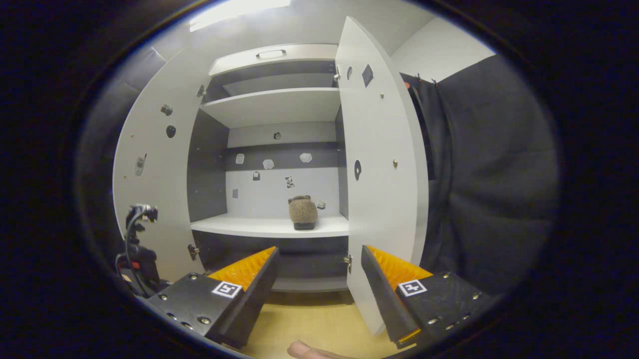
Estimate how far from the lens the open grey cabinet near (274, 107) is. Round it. 20 in.
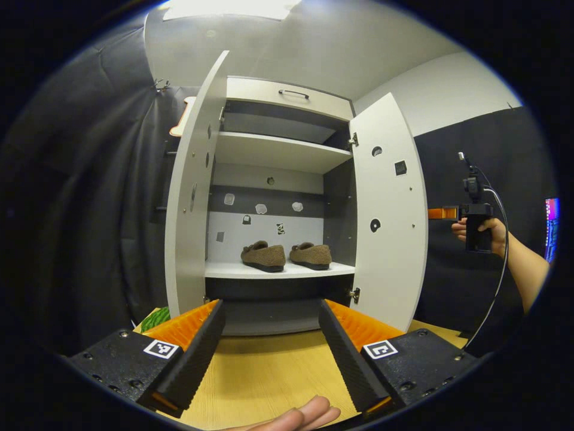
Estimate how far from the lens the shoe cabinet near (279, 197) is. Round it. 31 in.
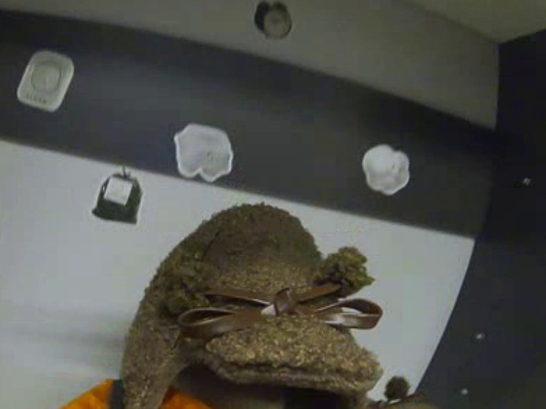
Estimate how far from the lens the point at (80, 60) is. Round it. 11 in.
